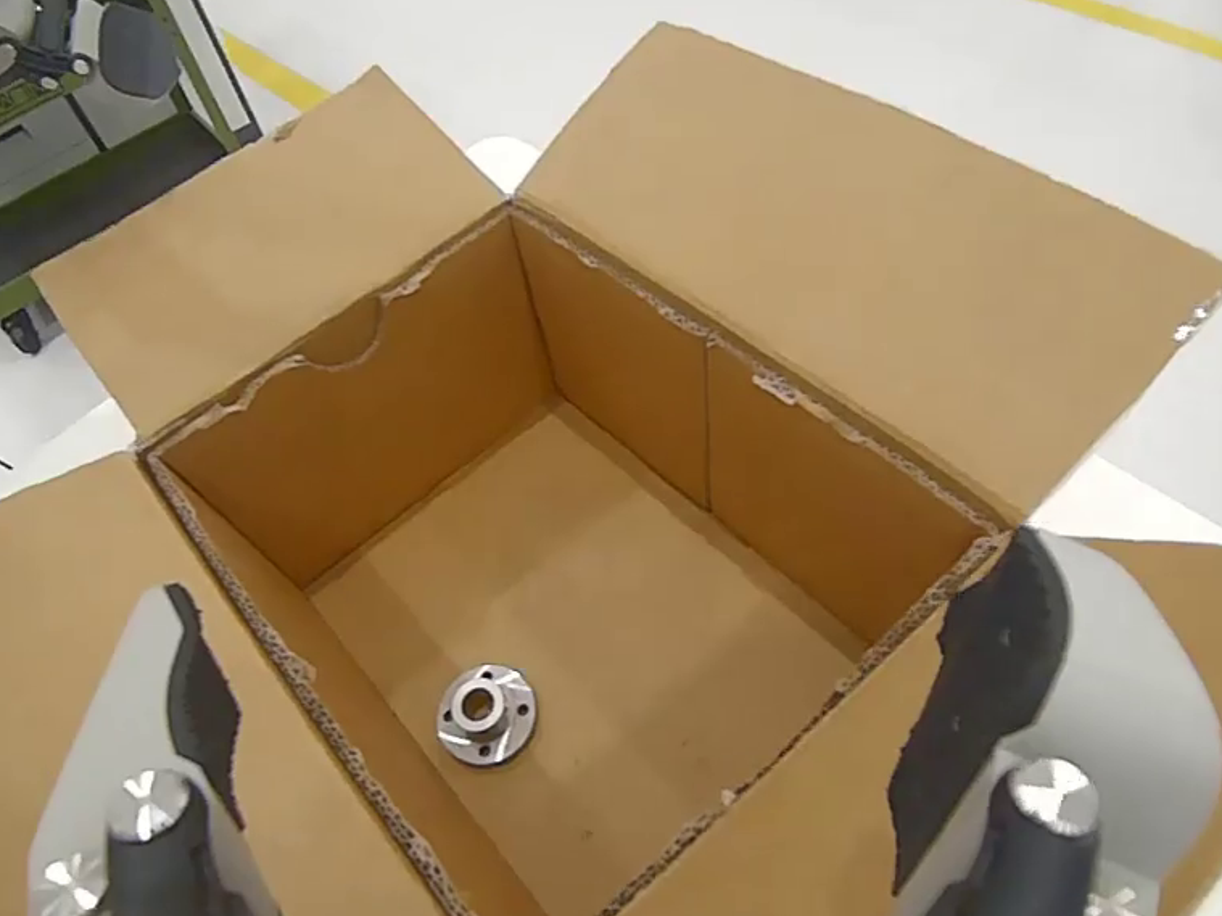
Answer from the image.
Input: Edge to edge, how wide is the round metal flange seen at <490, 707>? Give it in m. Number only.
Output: 0.055
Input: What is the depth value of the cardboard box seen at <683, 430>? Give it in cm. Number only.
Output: 42.3
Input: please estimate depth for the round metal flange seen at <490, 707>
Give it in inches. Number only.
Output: 16.9
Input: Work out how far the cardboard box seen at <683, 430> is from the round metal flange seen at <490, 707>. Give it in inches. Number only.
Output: 7.4
